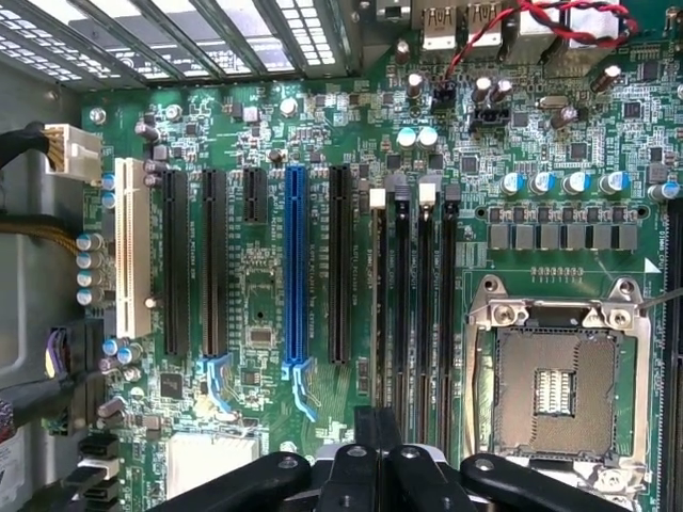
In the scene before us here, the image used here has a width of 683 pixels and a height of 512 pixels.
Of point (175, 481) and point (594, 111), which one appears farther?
point (175, 481)

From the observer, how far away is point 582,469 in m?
0.18

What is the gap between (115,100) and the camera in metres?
0.21

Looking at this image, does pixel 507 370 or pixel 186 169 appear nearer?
pixel 507 370

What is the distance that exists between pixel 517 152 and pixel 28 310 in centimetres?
23.6

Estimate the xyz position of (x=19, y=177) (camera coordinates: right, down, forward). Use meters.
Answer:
(-0.147, -0.038, 0.190)

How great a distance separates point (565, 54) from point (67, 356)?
0.25m

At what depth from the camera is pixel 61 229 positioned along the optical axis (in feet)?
0.68

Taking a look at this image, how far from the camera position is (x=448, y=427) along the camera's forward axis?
192 mm

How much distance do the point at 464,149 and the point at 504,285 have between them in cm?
6.3

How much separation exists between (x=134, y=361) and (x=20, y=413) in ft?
0.23

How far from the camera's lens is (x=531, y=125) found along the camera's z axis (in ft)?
0.60

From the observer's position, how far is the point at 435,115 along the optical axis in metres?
0.19

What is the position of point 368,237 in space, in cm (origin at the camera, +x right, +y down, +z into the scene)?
(1.3, -1.1, 19.7)

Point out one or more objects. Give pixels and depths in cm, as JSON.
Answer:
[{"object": "empty processor socket", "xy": [555, 389], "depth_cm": 18.5}, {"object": "ram", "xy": [377, 320], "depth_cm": 19.3}]

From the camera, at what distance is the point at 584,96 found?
0.18 metres

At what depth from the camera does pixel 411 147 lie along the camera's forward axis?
0.19 metres
